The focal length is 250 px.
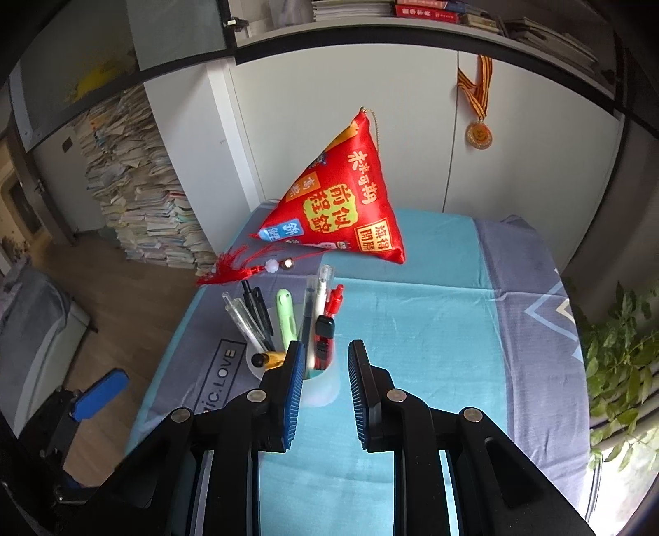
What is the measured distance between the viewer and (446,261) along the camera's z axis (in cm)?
34.5

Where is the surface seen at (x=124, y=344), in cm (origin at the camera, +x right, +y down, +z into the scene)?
(-98.1, 30.5, 91.1)

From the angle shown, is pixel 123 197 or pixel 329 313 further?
pixel 123 197

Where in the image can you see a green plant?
[618, 351]

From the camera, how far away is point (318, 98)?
0.47 meters

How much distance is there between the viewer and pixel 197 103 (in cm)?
44.7

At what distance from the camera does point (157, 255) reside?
1.19 metres

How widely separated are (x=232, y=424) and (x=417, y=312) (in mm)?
273

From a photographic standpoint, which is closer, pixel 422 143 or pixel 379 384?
pixel 379 384

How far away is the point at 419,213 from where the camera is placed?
1.389ft

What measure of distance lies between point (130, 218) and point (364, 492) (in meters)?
1.46

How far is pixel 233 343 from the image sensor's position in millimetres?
298

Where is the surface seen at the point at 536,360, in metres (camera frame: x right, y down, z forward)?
(0.263, 0.098, 0.226)

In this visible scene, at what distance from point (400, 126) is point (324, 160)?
0.33m

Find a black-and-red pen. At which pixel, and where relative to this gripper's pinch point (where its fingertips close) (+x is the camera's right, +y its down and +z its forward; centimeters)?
(323, 334), offset (-0.3, 0.0, 4.3)

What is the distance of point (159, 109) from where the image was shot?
1.502 ft

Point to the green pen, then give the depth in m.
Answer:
(286, 317), 0.201 m

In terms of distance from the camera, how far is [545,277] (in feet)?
0.97

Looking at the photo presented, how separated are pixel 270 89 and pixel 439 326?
60.6 centimetres

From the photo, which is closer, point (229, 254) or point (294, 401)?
point (294, 401)
